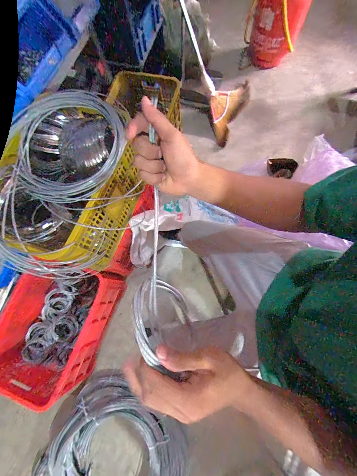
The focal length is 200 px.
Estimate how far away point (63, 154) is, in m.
0.60
